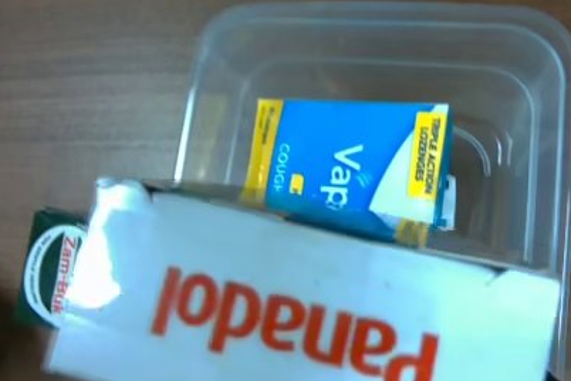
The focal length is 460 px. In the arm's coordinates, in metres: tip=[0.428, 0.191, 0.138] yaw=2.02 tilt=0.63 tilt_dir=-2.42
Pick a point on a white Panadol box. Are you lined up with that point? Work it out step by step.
White Panadol box: at (304, 313)
Going straight down, the gripper lands at: (341, 331)
Offset right in the picture ≈ 0.003 m
Offset up in the picture ≈ 0.009 m
Picture right, in the arm's axes = (cos(yaw), sin(yaw)) = (cos(2.02), sin(2.02)) = (-0.434, 0.901)
Picture up, in the arm's axes = (-sin(yaw), cos(yaw)) = (-0.901, -0.434)
Move = offset right × picture right + offset up × picture up = 0.003 × (-0.434, 0.901) + 0.009 × (-0.901, -0.434) = (-0.009, -0.001) m
Target = tip + move = (0.428, 0.191) + (-0.009, -0.001) = (0.419, 0.190) m
Distance to move = √((-0.009)² + (-0.001)²) = 0.009 m
Lined up (within 0.02 m)? 0.009 < 0.02, so yes
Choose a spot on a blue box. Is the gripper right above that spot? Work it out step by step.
Blue box: at (347, 171)
Going straight down, the gripper lands at: (341, 331)
Offset right in the picture ≈ -0.013 m
Offset up in the picture ≈ 0.045 m
Picture right, in the arm's axes = (cos(yaw), sin(yaw)) = (cos(2.02), sin(2.02)) = (-0.434, 0.901)
Picture up, in the arm's axes = (-sin(yaw), cos(yaw)) = (-0.901, -0.434)
Move = offset right × picture right + offset up × picture up = -0.013 × (-0.434, 0.901) + 0.045 × (-0.901, -0.434) = (-0.035, -0.031) m
Target = tip + move = (0.428, 0.191) + (-0.035, -0.031) = (0.393, 0.160) m
Distance to move = √((-0.035)² + (-0.031)²) = 0.047 m
Lined up (within 0.02 m)? 0.047 ≥ 0.02, so no
